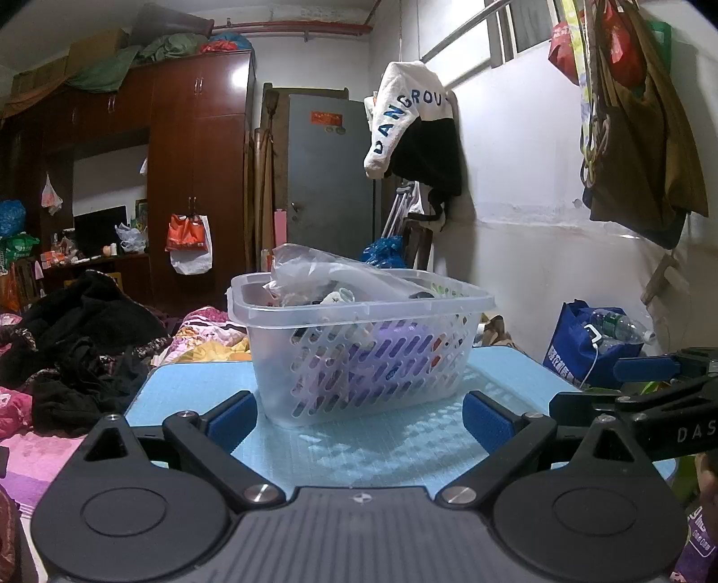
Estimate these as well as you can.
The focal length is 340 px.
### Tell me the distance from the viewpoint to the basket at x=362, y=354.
Around 0.31 m.

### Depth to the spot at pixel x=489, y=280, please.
1.26 m from the camera.

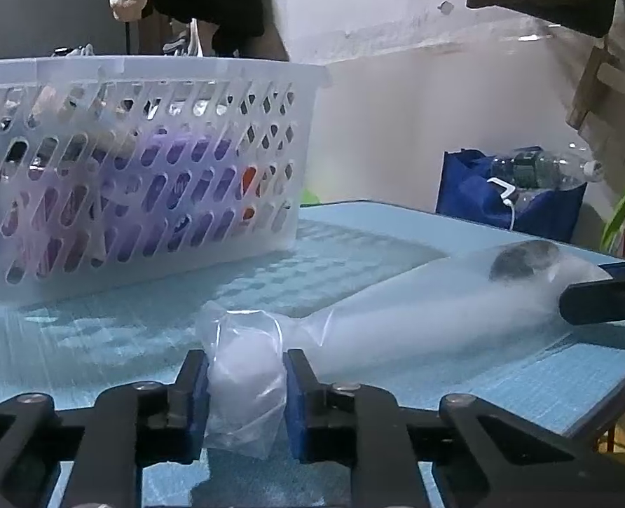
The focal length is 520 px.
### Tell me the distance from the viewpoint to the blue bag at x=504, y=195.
Around 0.76 m.

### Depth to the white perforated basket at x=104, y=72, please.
0.23 m from the camera.

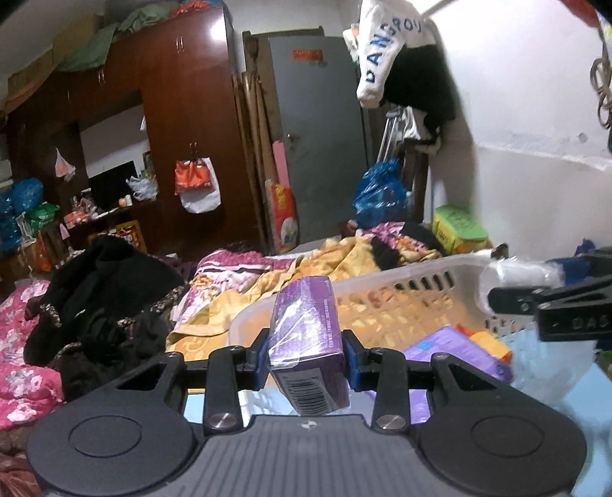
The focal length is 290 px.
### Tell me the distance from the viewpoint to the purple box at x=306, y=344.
Around 0.13 m.

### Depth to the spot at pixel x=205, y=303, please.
0.91 m from the camera.

